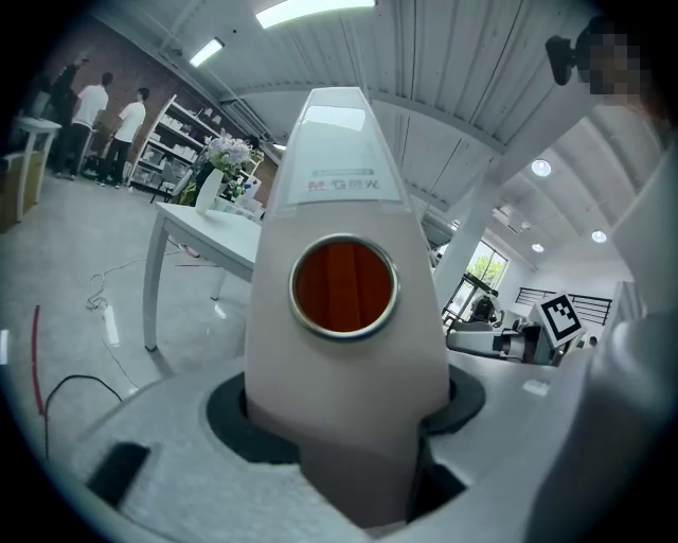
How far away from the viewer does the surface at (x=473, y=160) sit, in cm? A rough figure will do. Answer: About 162 cm
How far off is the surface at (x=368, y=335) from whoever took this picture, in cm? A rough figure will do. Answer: About 8 cm
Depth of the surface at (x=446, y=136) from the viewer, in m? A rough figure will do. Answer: About 1.54 m
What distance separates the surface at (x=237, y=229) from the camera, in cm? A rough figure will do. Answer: About 72 cm
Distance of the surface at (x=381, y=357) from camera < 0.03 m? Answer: Nope
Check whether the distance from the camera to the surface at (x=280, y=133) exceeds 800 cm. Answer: Nope
